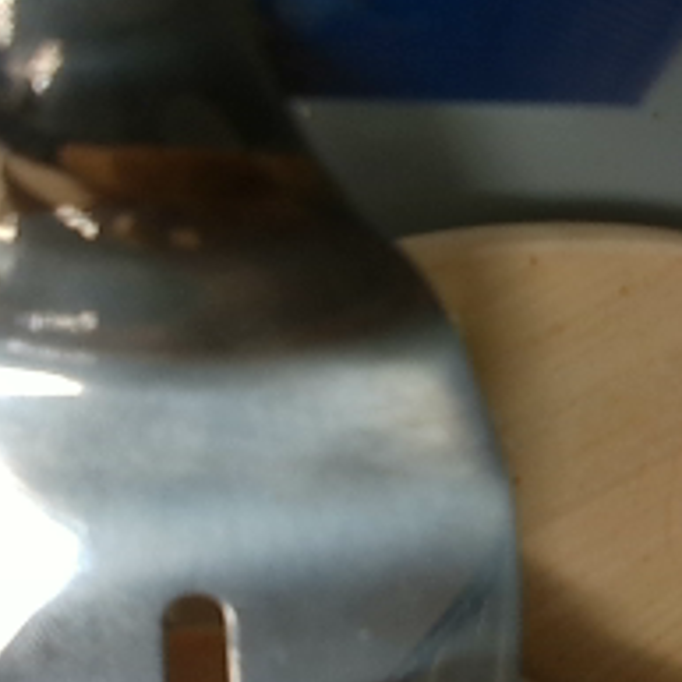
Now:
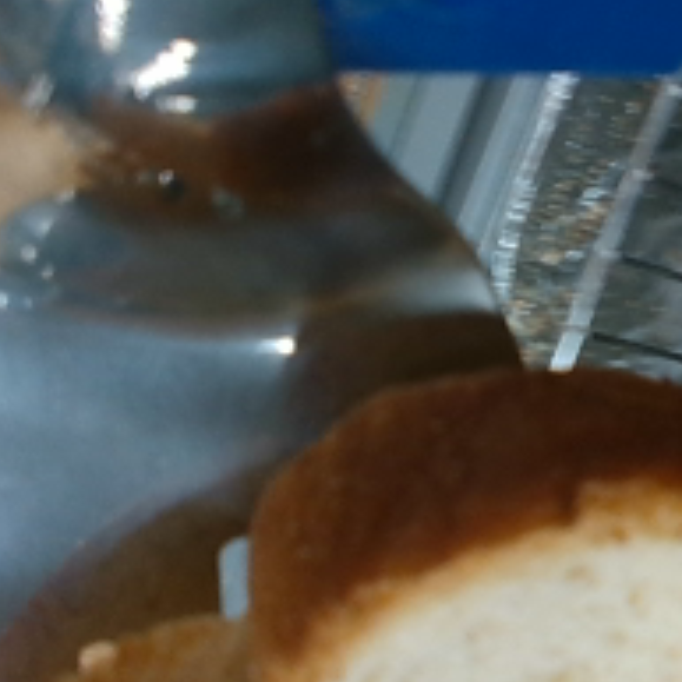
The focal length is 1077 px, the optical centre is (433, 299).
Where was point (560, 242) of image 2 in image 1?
out of view
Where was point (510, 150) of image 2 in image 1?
out of view
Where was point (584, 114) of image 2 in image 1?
out of view
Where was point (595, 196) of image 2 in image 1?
out of view
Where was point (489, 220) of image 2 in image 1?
out of view
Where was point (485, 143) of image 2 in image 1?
out of view
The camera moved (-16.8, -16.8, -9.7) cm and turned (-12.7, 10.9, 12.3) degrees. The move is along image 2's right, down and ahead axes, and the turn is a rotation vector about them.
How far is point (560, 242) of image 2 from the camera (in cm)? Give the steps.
Same point in image 1: out of view, so can't triangulate
Depth by eye ≈ 27.9 cm
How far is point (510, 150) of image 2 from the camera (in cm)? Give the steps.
Same point in image 1: out of view, so can't triangulate
Depth by eye ≈ 26.6 cm
